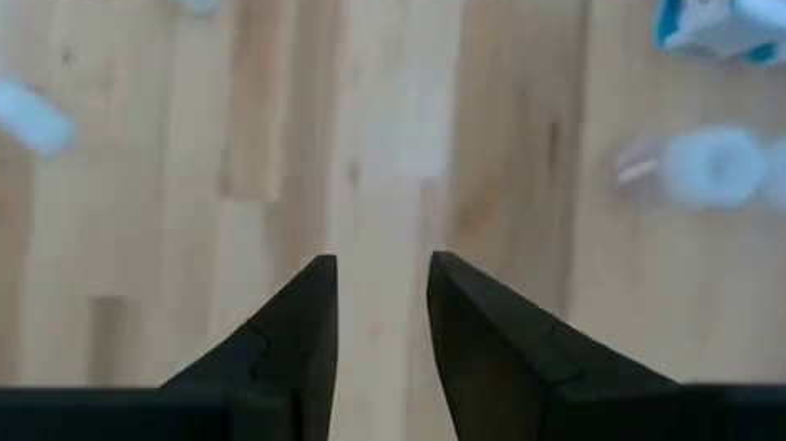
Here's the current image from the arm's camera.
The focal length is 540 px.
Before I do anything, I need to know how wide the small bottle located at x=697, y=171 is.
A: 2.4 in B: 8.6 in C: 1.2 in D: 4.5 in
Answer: C
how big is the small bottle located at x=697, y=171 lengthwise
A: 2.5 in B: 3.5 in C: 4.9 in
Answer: A
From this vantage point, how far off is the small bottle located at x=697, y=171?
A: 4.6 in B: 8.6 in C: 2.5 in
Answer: B
